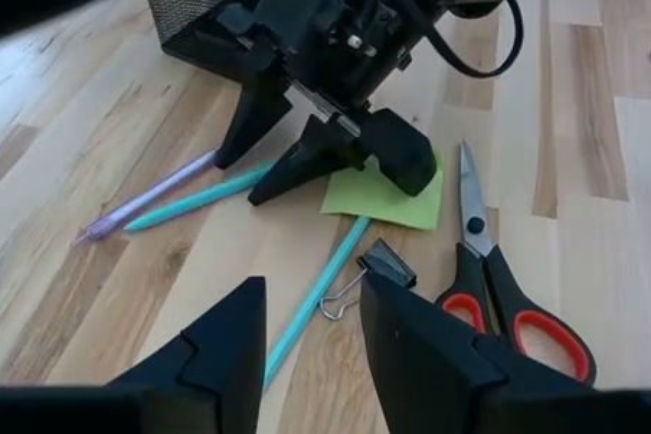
Question: If the photo were flipped upside down, which of the scissors @ (483, 270) or the teal pen @ (244, 182) would end up nearer the bottom edge?
Answer: the teal pen

Question: Sweeping a ruler's edge bottom-to-top across the picture, which object does it meet first, the teal pen @ (244, 182) or the scissors @ (483, 270)?
Answer: the scissors

Question: If this picture were projected onto a translucent screen, which side would the scissors @ (483, 270) be on for someone watching from behind it: left or right?
Answer: left

Question: Going straight to the scissors @ (483, 270) from the teal pen @ (244, 182), does the wrist move toward the image's left or right side?
Answer: right

